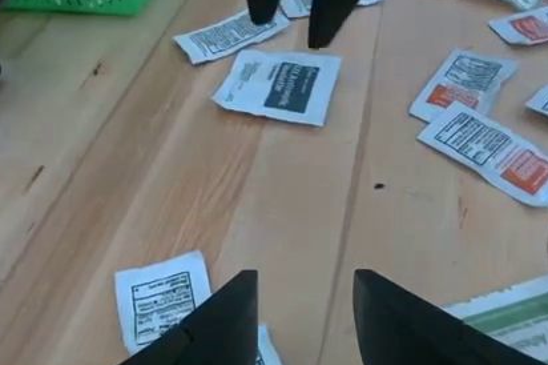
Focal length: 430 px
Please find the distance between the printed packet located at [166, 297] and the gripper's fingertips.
7 cm
